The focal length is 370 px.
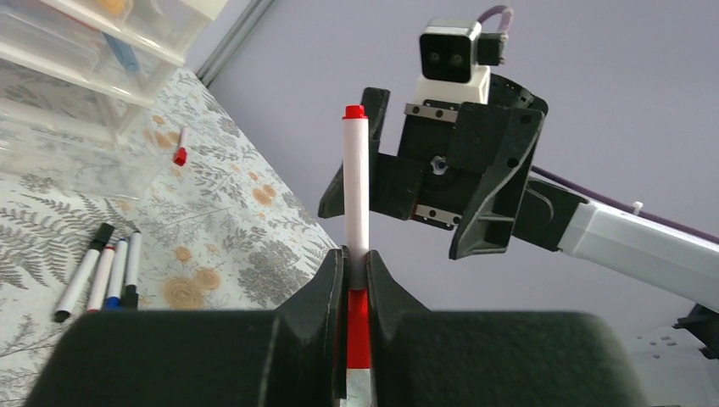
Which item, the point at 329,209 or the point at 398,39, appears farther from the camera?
the point at 398,39

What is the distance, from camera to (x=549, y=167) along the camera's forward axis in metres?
0.655

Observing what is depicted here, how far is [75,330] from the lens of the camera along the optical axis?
34 millimetres

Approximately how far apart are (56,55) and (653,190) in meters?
0.839

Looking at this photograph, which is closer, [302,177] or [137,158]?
[137,158]

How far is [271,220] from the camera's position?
0.599m

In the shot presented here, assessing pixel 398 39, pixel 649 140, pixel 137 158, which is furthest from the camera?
pixel 398 39

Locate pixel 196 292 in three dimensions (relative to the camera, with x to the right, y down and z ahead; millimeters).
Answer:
(-174, 90, 384)

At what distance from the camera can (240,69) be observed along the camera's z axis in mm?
816

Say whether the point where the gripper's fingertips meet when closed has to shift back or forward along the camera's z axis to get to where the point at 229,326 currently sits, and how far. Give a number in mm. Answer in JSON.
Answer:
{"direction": "back", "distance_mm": 116}

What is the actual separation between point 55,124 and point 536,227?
50.9cm

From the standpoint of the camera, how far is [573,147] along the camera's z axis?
0.641 meters

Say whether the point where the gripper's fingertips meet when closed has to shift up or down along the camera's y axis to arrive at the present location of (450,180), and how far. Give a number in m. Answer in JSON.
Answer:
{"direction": "up", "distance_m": 0.041}

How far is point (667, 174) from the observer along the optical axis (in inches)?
23.80

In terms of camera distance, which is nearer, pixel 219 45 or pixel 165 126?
pixel 165 126

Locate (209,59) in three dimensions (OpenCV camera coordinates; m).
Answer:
(-0.339, -0.331, 0.811)

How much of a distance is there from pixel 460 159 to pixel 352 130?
0.537 ft

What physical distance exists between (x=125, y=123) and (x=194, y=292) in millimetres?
239

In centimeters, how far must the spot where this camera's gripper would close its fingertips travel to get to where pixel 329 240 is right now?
56.1

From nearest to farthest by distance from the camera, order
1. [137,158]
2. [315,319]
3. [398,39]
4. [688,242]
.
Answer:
[315,319], [688,242], [137,158], [398,39]

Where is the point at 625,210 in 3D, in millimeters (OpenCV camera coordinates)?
(272, 3, 371)

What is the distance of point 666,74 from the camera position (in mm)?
589

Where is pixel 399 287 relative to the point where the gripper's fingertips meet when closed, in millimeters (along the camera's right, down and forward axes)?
(13, 3, -50)

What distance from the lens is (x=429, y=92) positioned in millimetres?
301

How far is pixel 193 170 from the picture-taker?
0.534 m

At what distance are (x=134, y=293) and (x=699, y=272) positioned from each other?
50.4 centimetres

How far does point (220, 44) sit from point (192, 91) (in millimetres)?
156
